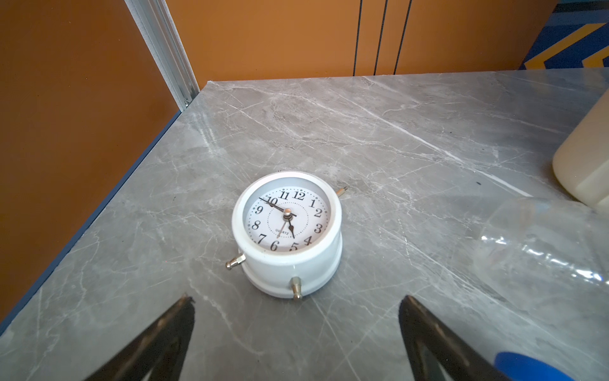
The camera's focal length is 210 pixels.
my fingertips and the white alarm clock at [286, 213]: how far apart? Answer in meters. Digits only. 0.076
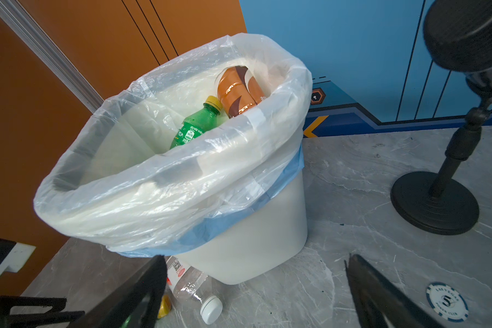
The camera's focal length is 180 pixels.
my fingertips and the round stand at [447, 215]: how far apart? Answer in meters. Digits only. 0.370
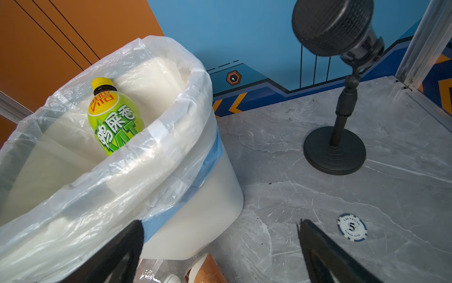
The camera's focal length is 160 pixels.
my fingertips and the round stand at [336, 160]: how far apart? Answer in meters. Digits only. 0.337
